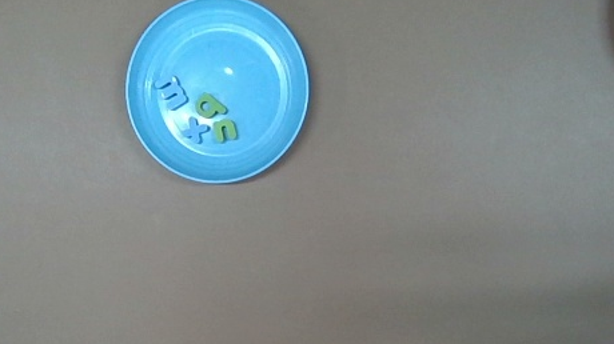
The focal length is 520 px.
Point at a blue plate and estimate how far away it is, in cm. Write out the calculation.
Pixel: (218, 75)
Opposite edges: (126, 88), (307, 88)
Span in pixels = 307 − 126 = 181 px
Physical span ≈ 19.9 cm
Distance = focal length × physical span ÷ span in pixels = 520 × 19.9 ÷ 181 = 57.2 cm
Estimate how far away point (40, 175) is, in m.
0.607
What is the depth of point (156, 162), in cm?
59.7
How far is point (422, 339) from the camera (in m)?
0.604
